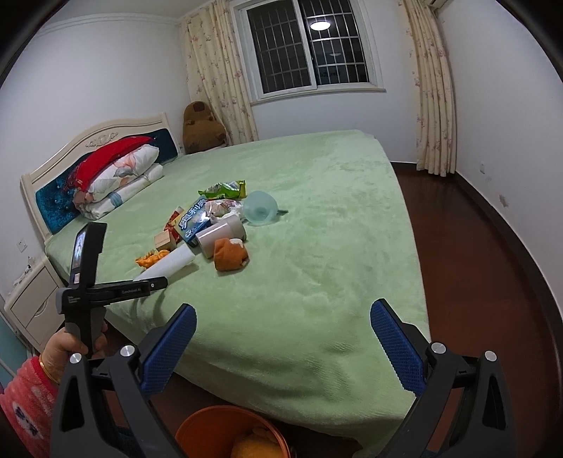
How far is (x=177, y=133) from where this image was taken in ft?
6.99

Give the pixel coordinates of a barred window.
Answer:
(310, 46)

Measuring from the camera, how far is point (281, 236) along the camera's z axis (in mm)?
353

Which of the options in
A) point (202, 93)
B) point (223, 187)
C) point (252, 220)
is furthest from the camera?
point (202, 93)

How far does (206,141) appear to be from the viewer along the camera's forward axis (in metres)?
2.20

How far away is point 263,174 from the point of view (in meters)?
0.74

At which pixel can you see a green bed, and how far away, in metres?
(334, 218), 0.382 metres

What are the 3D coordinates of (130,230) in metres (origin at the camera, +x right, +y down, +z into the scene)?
(-0.510, -0.049, 0.589)

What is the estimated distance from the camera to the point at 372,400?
0.516ft

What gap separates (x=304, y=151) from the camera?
0.98 meters

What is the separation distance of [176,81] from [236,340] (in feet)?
9.88

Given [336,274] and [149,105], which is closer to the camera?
[336,274]

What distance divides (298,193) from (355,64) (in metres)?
2.41

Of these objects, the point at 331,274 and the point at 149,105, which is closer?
the point at 331,274

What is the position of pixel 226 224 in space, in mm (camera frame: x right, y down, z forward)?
(-94, -33, 349)

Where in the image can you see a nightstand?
(32, 299)

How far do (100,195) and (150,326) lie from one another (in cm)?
120.8

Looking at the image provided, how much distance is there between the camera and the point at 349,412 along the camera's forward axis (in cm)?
16.2

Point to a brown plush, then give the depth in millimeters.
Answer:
(202, 127), 2164 millimeters

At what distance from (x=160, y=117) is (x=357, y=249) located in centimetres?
257.8

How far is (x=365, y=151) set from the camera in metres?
0.80
